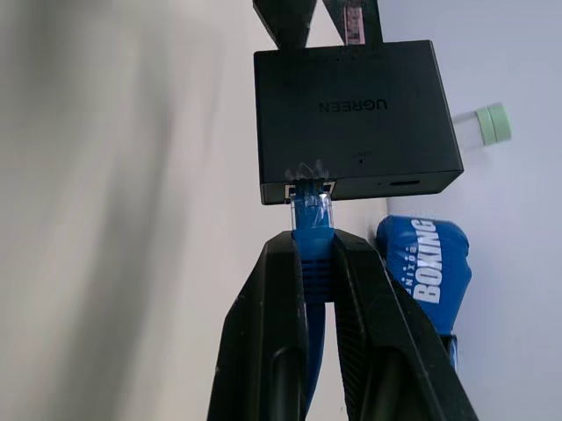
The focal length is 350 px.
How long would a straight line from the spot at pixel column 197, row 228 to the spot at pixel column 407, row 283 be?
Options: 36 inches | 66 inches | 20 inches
20 inches
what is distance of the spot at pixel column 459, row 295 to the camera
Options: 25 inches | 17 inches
25 inches
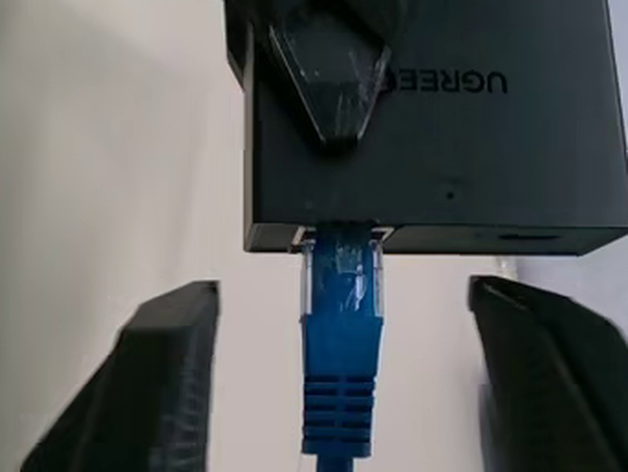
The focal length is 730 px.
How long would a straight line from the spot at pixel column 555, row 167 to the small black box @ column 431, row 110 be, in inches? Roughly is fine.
1 inch
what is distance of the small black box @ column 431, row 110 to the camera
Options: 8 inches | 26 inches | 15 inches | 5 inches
5 inches
